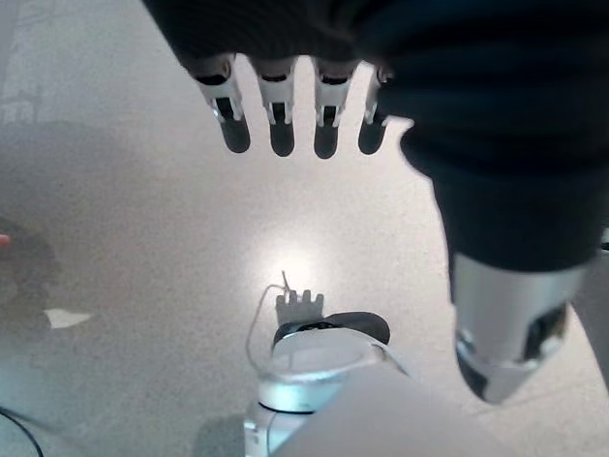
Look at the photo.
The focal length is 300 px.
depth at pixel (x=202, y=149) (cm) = 61
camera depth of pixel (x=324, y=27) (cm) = 7
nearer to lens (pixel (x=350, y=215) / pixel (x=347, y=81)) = pixel (x=347, y=81)
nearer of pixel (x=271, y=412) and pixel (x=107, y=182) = pixel (x=271, y=412)
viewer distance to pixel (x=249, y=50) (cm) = 8
